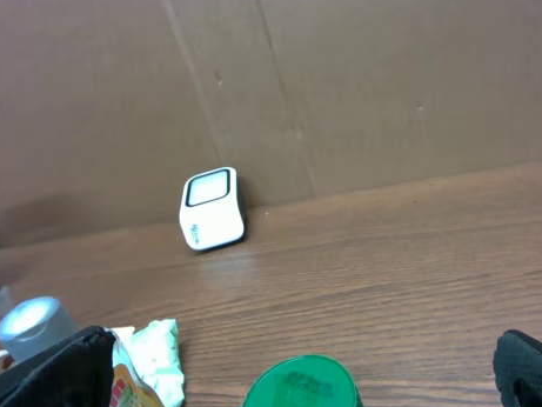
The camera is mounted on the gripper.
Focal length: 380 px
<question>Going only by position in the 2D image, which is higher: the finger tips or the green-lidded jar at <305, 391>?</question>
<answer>the finger tips</answer>
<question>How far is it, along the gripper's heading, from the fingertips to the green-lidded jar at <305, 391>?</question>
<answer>roughly 77 millimeters</answer>
